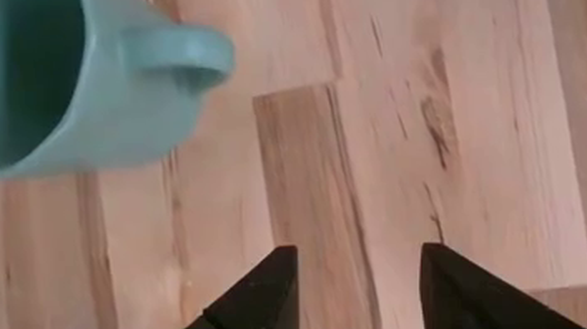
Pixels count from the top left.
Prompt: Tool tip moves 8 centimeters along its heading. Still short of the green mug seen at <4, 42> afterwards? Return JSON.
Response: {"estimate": true}

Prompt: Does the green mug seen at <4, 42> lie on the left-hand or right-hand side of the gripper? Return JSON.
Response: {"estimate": "left"}

